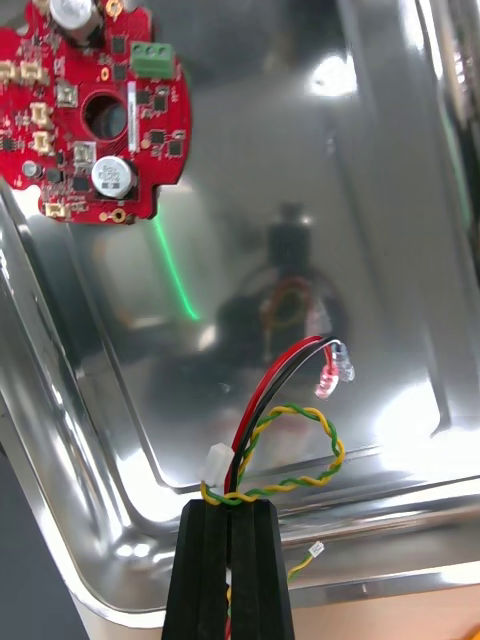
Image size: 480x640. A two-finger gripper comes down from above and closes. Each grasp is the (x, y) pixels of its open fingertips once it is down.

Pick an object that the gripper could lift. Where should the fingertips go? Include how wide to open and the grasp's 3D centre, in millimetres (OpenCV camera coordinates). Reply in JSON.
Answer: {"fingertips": [[100, 219], [141, 139]], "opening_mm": 38, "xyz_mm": [-48, -60, 170]}

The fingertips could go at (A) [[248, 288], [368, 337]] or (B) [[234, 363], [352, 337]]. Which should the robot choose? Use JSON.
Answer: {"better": "B", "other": "slips"}

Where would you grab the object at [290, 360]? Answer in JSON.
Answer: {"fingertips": [[302, 388], [304, 312]]}

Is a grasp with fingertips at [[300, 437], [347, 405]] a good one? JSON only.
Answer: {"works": true}

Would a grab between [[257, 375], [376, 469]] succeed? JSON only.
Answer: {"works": false, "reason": "blocked"}

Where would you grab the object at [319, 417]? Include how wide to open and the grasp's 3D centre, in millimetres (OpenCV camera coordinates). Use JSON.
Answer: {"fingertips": [[299, 437], [346, 402]], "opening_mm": 29, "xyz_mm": [44, 49, 191]}

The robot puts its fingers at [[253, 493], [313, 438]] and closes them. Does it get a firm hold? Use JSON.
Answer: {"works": true}

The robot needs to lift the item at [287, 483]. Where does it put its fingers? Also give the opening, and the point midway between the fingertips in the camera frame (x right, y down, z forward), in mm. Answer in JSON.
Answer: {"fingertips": [[282, 502], [301, 438]], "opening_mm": 37, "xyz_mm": [30, 75, 194]}

